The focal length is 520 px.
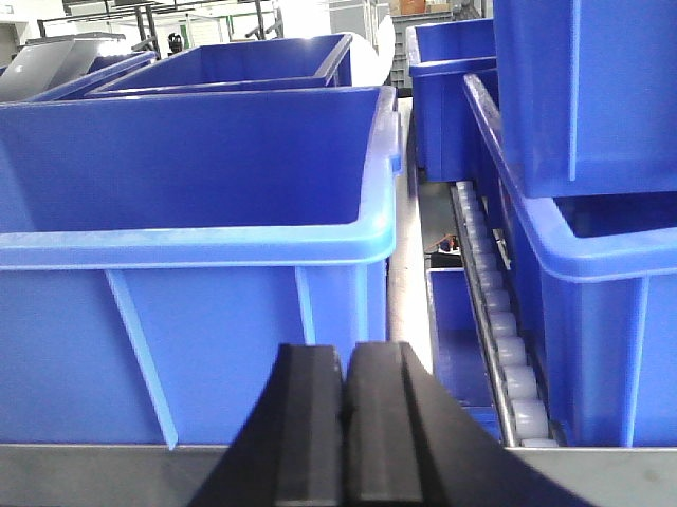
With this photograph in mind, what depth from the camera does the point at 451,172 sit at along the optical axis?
0.79m

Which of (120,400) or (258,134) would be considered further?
(258,134)

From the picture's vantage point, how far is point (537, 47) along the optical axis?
28.3cm

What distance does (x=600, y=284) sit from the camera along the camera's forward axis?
263 mm

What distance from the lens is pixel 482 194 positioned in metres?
0.71

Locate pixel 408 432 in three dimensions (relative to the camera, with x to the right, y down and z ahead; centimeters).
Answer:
(1.1, 3.2, 8.4)

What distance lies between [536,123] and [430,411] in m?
0.25

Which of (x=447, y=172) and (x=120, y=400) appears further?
(x=447, y=172)

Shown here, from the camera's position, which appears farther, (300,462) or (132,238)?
(132,238)

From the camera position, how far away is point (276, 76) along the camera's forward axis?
1195 millimetres

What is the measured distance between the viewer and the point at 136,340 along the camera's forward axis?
11.17 inches

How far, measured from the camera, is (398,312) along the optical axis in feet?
1.42

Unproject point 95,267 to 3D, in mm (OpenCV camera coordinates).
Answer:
(-114, 16, 249)

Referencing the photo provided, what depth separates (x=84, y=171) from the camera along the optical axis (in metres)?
0.62

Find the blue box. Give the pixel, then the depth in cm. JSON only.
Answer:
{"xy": [202, 255], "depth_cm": 24.9}

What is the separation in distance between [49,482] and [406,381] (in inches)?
13.78

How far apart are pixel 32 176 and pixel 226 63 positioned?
67.1 centimetres

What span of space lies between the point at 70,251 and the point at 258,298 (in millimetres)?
91
